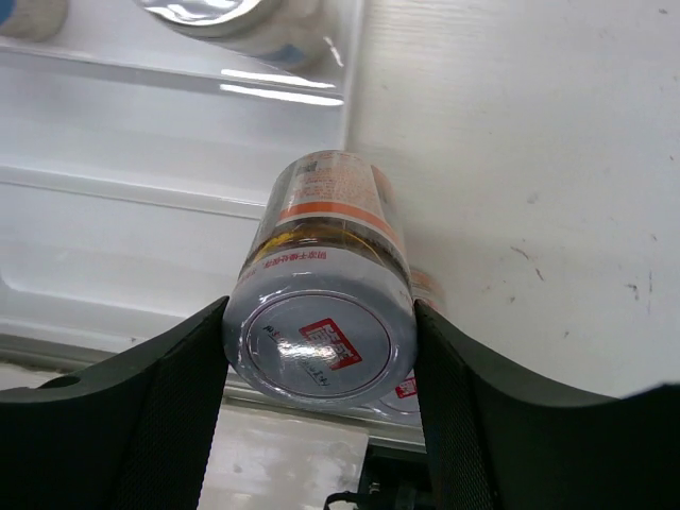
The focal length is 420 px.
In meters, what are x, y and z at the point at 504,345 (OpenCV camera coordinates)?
(0.127, 0.065, 0.320)

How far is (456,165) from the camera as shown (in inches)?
10.97

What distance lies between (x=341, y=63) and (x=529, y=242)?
176 millimetres

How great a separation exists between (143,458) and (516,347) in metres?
0.297

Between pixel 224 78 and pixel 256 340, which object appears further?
pixel 224 78

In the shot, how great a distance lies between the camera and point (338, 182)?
0.550ft

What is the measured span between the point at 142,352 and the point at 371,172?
13.1 centimetres

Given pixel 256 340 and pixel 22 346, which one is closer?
pixel 256 340

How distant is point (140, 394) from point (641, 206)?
317 millimetres

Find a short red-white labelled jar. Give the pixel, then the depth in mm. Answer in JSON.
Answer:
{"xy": [324, 288], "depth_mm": 116}

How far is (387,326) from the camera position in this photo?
120 mm

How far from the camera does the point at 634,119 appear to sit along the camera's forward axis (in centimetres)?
25.9

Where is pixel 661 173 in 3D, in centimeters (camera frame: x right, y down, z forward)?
(21.0, -5.7, 26.8)

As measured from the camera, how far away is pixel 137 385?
0.257 feet

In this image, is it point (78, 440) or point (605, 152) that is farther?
point (605, 152)

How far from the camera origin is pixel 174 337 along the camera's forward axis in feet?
0.342

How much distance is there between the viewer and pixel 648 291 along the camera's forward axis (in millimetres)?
295

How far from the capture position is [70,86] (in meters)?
0.277
